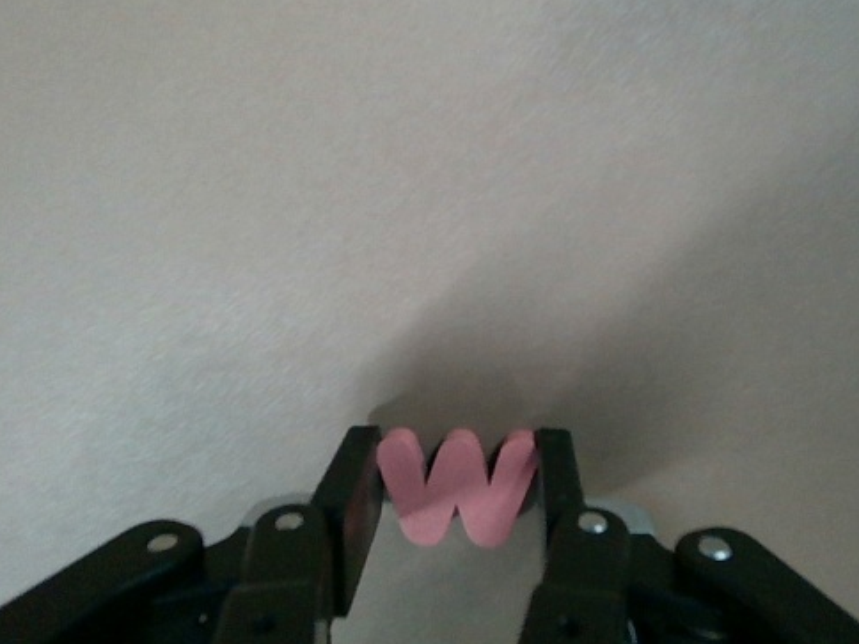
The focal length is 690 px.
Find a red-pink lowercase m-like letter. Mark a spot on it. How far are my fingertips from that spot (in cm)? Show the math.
Where the fingertips would meet: pixel (457, 487), depth: about 16.4 cm
Red-pink lowercase m-like letter: pixel (457, 485), depth: about 14.9 cm
Forward = object depth - fingertip depth = 14.9 - 16.4 = -1.5 cm
Right of the fingertips: about 0.1 cm
Down from the fingertips: about -0.6 cm
Straight-line distance = sqrt(forward^2 + right^2 + down^2) = sqrt((-1.5)^2 + 0.1^2 + (-0.6)^2) = 1.6 cm
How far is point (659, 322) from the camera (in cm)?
15.4
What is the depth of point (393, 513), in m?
0.159
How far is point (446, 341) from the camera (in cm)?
15.6
